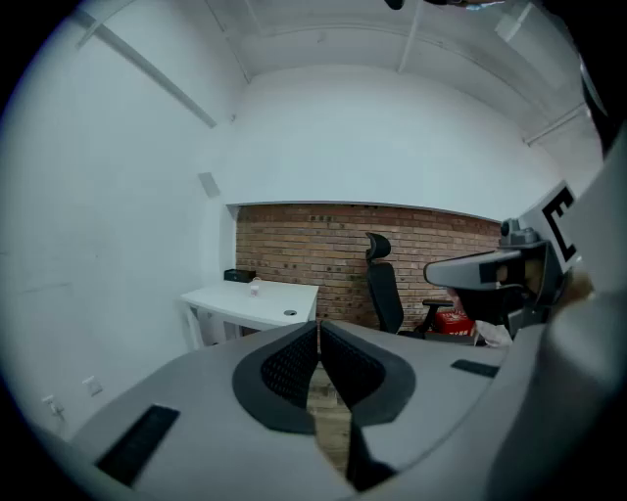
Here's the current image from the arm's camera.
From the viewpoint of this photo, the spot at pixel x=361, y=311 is 116.5 centimetres away.
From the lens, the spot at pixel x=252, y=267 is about 128.3 centimetres away.
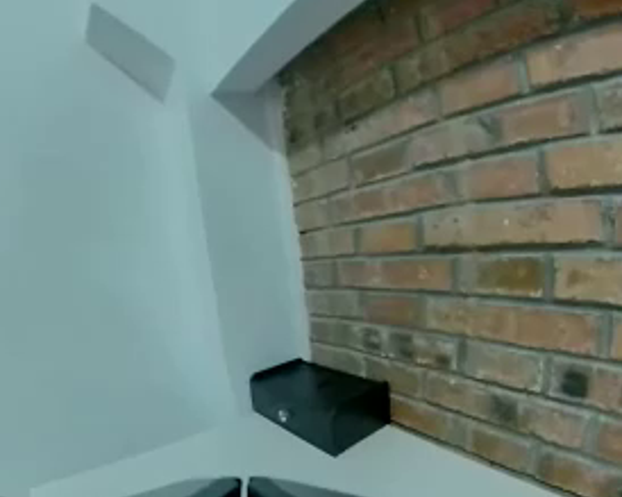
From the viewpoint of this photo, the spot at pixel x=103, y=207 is 64.2 centimetres away.
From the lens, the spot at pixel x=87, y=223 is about 61.9 centimetres away.
